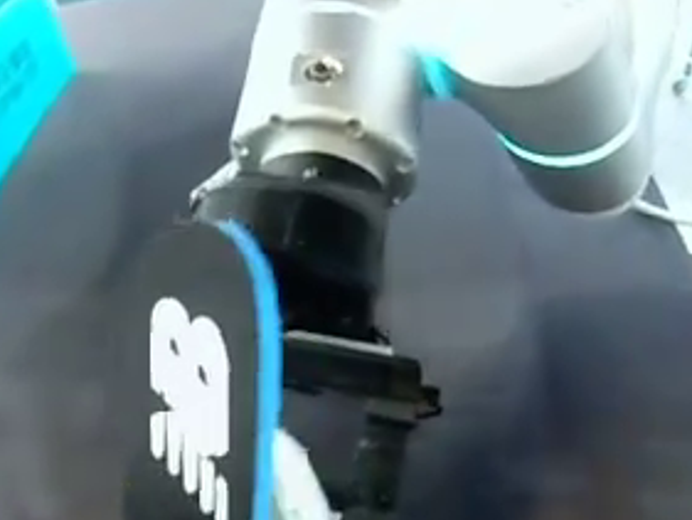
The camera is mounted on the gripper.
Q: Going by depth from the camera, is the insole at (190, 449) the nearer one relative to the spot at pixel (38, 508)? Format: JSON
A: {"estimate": true}
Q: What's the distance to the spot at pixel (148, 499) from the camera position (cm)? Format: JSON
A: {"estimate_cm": 13.4}
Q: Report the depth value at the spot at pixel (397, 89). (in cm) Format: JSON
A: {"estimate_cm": 24.8}
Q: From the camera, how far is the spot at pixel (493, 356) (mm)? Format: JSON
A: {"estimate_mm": 322}
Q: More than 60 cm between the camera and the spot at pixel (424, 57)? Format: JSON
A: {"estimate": false}
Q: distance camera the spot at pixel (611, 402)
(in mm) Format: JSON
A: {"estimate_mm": 307}
